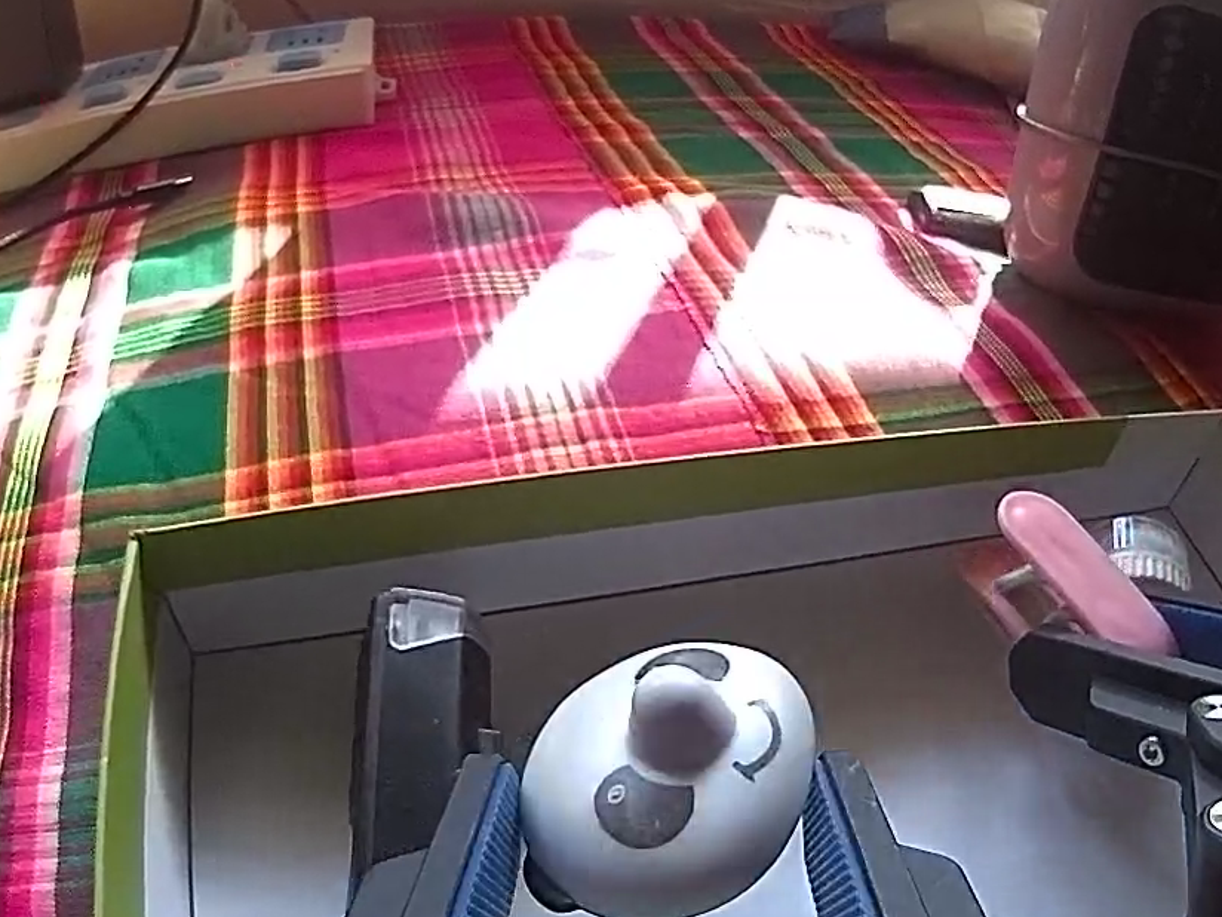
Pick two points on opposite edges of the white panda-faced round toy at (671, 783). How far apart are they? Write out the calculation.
Real size ≈ 3.7 cm
Edge pixels: (522, 783), (808, 783)
Size in pixels = 808 - 522 = 286 px
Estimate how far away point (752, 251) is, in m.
0.28
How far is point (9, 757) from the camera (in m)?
0.14
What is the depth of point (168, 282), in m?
0.24
